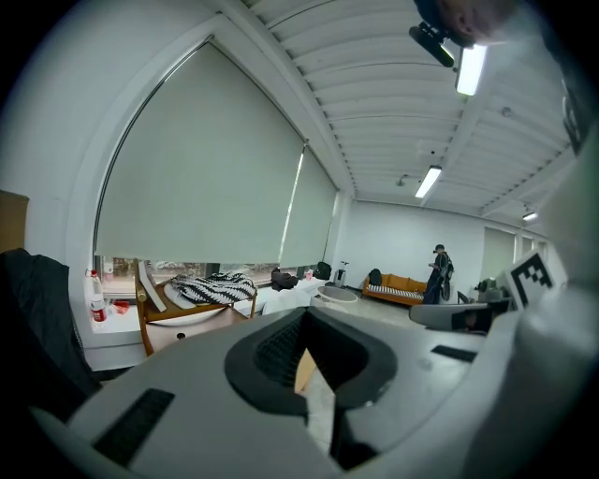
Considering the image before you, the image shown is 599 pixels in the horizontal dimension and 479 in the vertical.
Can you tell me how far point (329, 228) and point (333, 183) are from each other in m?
1.08

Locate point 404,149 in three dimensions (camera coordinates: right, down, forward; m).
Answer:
(1.709, -1.497, 1.791)

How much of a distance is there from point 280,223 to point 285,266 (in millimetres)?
640

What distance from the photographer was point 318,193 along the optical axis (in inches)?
99.86

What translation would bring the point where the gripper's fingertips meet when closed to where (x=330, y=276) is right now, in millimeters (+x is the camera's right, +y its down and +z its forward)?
(712, 857, 3247)

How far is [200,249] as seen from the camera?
3.137 feet

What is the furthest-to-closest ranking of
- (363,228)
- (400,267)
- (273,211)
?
(363,228) → (400,267) → (273,211)

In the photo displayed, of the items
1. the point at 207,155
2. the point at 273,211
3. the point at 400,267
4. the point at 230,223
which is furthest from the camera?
the point at 400,267

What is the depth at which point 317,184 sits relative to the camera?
245.5cm

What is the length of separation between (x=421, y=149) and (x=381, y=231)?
2.40 metres

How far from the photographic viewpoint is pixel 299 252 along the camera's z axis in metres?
2.29

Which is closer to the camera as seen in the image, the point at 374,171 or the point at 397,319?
the point at 397,319

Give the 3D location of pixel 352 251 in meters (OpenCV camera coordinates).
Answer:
(1.477, 0.343, 3.952)

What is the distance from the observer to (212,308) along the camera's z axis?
60.0 centimetres

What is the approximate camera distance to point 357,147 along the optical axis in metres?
2.17

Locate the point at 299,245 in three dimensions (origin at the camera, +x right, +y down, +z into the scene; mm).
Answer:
(-38, 98, 2225)

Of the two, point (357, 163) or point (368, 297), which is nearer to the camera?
point (357, 163)

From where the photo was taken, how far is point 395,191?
3269mm

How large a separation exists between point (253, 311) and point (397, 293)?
129.60 inches

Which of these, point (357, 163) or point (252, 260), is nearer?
point (252, 260)

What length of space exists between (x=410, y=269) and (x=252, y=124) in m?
4.37

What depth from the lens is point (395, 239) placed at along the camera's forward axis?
3.45m

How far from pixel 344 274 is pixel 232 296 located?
3437 millimetres

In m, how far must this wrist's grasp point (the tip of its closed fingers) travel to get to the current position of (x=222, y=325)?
1.00

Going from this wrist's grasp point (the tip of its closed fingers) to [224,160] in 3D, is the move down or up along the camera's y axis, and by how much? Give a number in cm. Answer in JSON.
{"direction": "up", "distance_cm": 70.2}

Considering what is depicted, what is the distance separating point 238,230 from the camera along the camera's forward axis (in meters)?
1.24

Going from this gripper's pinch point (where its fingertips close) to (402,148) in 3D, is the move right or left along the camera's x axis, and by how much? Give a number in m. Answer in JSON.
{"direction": "right", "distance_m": 1.665}
